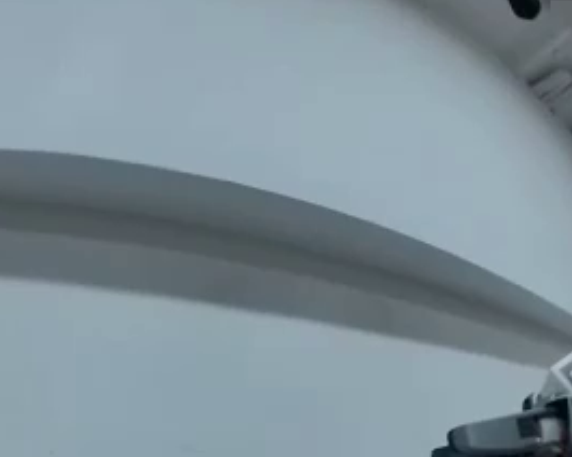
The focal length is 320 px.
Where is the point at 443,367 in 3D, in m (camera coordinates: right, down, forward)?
(0.450, 0.347, 0.843)

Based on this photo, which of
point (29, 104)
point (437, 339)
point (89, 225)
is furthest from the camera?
point (437, 339)

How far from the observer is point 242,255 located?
0.690 metres

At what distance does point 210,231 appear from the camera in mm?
679

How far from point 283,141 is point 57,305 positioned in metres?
0.512

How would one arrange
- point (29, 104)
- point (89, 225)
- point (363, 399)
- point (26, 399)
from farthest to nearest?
point (363, 399) > point (89, 225) > point (29, 104) > point (26, 399)

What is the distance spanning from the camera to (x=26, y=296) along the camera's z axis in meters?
0.457

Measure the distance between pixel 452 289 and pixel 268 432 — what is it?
672mm

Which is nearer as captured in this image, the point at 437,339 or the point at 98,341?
the point at 98,341

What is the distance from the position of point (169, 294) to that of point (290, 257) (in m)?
0.284

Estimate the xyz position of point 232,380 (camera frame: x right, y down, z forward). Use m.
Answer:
(-0.093, 0.277, 0.553)

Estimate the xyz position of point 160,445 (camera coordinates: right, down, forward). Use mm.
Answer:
(-203, 359, 436)

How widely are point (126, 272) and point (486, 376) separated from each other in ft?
3.517

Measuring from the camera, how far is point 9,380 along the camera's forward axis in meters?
0.374

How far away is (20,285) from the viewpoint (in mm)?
461

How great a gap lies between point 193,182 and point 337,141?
1.084 feet

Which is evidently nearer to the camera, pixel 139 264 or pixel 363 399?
pixel 139 264

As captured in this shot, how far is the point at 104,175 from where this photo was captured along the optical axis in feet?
1.653

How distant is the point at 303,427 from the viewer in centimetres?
57.4

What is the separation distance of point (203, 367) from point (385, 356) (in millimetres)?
448

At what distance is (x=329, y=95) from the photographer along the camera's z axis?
2.618 feet

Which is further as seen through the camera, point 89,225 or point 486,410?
point 486,410

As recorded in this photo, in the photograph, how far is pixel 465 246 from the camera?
0.791 m
